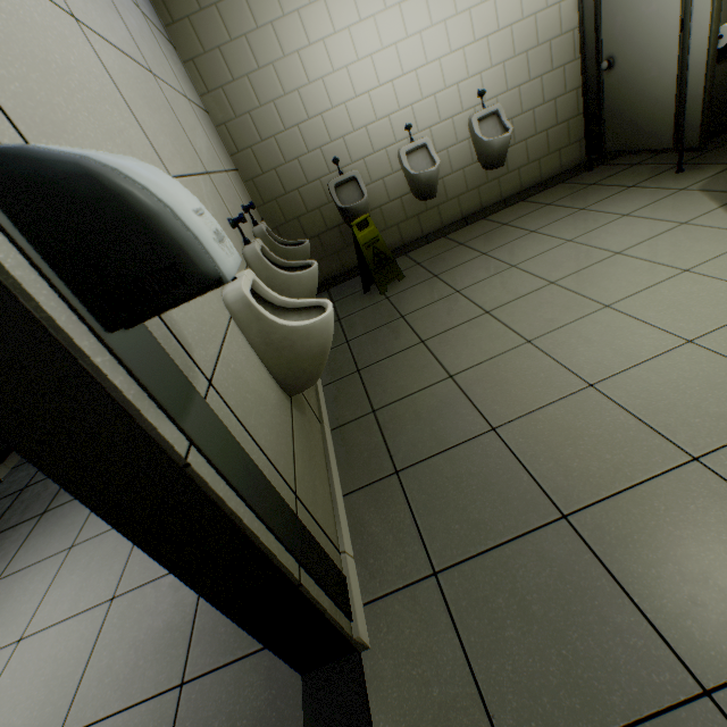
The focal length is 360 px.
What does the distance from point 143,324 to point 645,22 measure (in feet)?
14.7

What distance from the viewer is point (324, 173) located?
3.75 meters

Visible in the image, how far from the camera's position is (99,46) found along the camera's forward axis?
126 cm

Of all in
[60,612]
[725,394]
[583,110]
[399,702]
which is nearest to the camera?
[399,702]

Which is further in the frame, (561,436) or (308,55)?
(308,55)

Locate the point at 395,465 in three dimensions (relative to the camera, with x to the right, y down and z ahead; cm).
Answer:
(16, 49, 176)

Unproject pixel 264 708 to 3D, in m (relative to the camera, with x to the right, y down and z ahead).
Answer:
(-0.32, 1.10, 1.16)

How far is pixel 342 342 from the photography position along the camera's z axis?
120 inches

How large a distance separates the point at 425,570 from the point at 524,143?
442cm

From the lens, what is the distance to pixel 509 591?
3.84 feet

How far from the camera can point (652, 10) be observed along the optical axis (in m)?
2.90

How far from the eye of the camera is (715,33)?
261cm

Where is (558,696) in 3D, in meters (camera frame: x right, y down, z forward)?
(0.50, 0.86, 0.94)

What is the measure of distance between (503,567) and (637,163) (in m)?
4.54

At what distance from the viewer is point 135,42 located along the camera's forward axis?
5.89 feet

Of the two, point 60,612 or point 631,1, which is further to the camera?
point 631,1

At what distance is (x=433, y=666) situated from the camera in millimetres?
1087

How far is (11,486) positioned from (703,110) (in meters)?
6.54

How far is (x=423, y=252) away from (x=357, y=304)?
3.67 ft

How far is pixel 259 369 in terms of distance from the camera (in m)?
1.41

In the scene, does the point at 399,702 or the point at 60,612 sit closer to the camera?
the point at 399,702

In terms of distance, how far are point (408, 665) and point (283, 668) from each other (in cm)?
44

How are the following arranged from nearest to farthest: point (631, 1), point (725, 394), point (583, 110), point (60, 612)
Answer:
point (725, 394) < point (60, 612) < point (631, 1) < point (583, 110)
